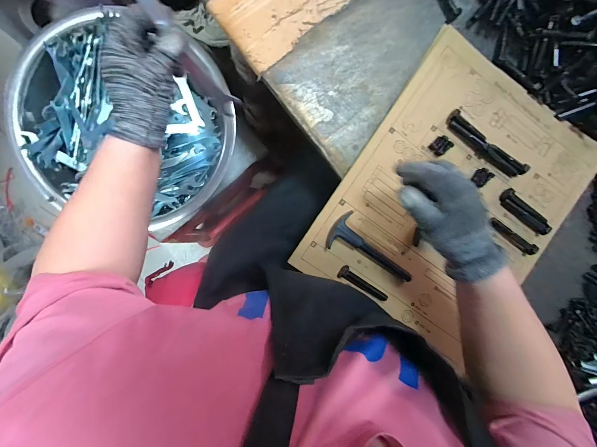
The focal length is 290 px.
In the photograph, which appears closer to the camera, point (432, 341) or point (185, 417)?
point (185, 417)

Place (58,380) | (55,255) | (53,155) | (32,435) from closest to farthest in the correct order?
(32,435) < (58,380) < (55,255) < (53,155)

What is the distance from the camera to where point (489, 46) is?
1.331ft

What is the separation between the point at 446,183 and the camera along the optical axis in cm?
27.2

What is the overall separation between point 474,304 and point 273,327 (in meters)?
0.215

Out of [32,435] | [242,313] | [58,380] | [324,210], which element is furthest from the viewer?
[324,210]

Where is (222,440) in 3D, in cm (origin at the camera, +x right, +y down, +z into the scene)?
(-4.1, 11.6, 15.3)

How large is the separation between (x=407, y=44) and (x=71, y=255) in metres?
0.467

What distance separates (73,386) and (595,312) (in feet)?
2.131

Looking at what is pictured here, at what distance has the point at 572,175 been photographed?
1.357ft

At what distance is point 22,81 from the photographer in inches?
17.41

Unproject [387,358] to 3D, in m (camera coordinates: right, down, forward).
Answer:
(0.079, 0.121, 0.255)

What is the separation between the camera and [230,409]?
16.6 cm

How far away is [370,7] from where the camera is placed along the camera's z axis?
0.380m

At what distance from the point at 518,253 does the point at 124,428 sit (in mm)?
493

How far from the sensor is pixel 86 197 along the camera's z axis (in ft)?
0.904

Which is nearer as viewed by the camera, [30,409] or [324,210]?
[30,409]

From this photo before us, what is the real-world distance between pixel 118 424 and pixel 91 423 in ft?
0.041

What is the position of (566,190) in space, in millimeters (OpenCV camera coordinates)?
(392, -49, 417)

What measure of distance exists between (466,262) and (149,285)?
0.672m

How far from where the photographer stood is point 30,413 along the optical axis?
0.143 metres

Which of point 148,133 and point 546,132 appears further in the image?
point 546,132

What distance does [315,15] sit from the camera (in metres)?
0.376
